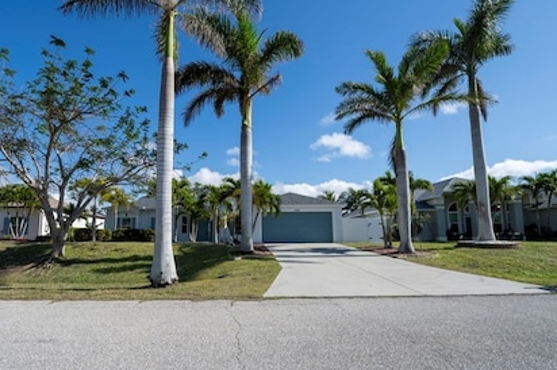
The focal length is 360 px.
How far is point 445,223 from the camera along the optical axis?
1302 inches

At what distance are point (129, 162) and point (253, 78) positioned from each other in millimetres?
6445

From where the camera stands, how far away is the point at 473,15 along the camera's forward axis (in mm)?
18574

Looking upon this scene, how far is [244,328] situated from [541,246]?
18.0 metres

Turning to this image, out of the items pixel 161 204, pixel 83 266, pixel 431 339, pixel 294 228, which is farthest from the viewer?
pixel 294 228

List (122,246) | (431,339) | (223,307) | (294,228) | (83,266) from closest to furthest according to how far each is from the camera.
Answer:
(431,339), (223,307), (83,266), (122,246), (294,228)

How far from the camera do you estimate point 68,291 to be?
8930 mm

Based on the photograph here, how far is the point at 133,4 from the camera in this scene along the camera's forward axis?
11.1 metres

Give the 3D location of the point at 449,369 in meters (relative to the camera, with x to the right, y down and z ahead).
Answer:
(1.69, 1.86, 3.74)

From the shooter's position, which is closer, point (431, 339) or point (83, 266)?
point (431, 339)

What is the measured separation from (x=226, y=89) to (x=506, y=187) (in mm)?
23406

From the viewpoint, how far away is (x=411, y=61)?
58.8 ft

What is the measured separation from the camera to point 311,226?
28932 millimetres

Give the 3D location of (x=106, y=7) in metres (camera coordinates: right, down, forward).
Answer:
(-5.43, -5.53, 11.03)

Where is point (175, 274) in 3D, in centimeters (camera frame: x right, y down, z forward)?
(-292, 251, 973)

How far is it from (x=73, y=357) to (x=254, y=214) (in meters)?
22.1

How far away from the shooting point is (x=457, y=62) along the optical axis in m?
19.6

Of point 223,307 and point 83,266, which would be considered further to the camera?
point 83,266

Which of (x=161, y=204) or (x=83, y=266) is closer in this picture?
(x=161, y=204)

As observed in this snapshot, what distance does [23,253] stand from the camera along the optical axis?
16734 mm

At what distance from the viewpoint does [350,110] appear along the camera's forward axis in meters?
19.4

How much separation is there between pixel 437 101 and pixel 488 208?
5.68 metres

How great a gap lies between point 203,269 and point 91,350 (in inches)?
354
